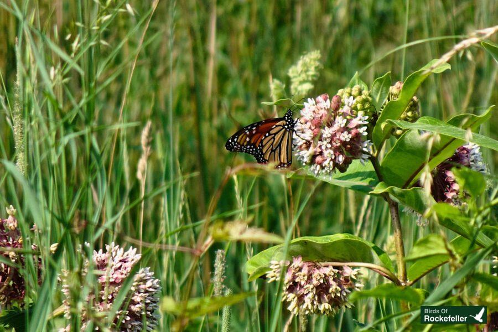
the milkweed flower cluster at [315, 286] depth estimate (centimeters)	72
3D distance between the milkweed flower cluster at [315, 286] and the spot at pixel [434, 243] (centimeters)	14
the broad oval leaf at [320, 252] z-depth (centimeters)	74
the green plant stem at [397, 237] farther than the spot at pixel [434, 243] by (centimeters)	12
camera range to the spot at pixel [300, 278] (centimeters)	73
